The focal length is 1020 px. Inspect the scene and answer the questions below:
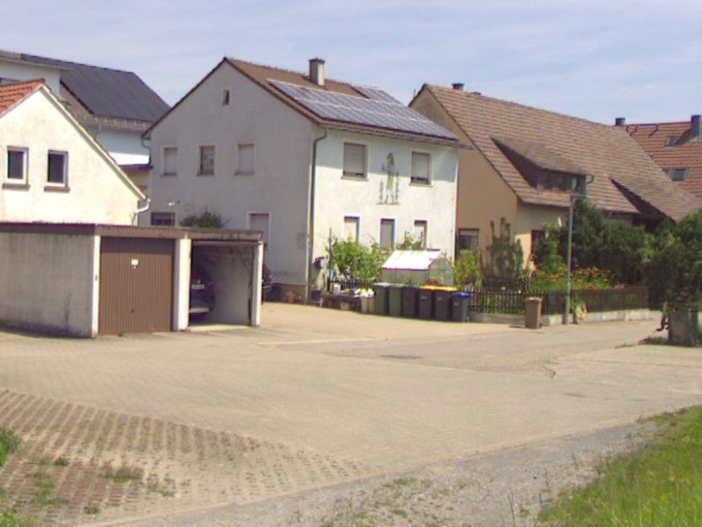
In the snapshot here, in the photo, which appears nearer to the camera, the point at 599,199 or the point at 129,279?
the point at 129,279

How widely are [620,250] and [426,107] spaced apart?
12375 mm

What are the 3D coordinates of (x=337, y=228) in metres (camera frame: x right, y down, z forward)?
(-0.61, -1.27, 40.24)

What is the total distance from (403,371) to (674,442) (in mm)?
7140

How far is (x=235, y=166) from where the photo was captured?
134 ft

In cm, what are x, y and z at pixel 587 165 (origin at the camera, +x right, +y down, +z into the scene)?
(1210, -497, 5828)

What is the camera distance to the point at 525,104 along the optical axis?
62.3m

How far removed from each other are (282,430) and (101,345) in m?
10.9

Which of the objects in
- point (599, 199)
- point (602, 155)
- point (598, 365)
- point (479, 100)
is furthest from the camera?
point (602, 155)

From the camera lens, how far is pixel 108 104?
47.0 m

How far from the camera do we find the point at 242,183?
40648mm

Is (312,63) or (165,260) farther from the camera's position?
(312,63)

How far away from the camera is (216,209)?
136 feet

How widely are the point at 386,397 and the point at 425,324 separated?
1800 centimetres

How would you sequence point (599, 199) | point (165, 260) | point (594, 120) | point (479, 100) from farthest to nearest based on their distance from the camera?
point (594, 120) > point (479, 100) > point (599, 199) > point (165, 260)

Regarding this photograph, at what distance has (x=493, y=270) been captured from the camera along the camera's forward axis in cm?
5285

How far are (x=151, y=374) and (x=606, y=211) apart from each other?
37.1 meters

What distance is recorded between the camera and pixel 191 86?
42017 millimetres

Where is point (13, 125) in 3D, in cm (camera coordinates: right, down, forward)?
(-935, -373, 2751)

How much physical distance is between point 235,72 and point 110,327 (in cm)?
1970

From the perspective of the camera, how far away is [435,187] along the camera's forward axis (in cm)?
4581

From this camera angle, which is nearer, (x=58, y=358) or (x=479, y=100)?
(x=58, y=358)

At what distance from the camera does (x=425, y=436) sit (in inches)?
453
